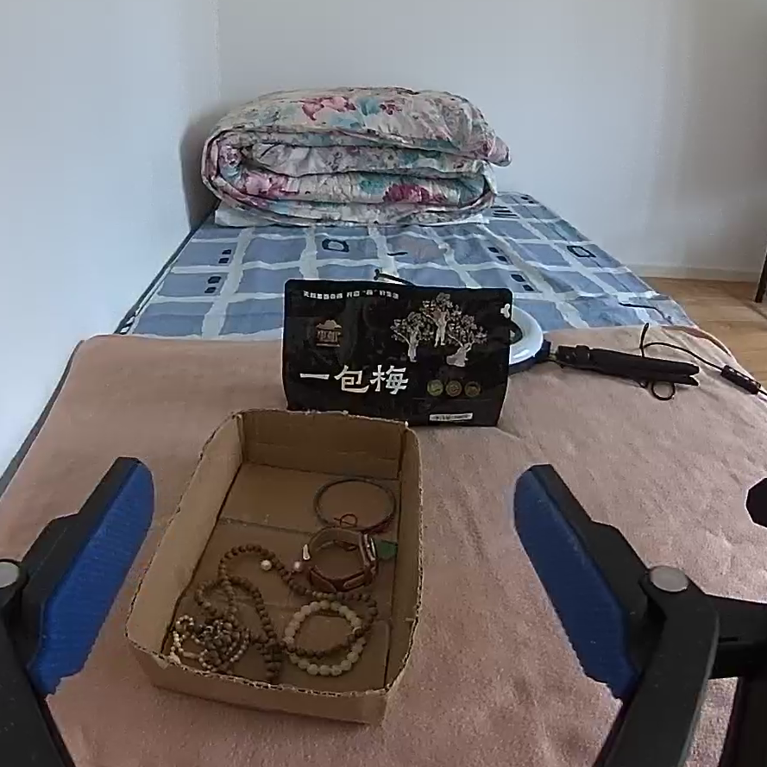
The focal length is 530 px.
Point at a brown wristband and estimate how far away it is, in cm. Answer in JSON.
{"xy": [344, 558], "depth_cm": 39.6}
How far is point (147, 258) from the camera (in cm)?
96.8
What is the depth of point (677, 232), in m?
1.795
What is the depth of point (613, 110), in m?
1.593
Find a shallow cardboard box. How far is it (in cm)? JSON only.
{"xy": [176, 541], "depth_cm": 35.5}
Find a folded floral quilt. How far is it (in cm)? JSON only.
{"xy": [353, 157], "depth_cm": 122.5}
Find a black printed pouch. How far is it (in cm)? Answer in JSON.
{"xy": [396, 355], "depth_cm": 54.5}
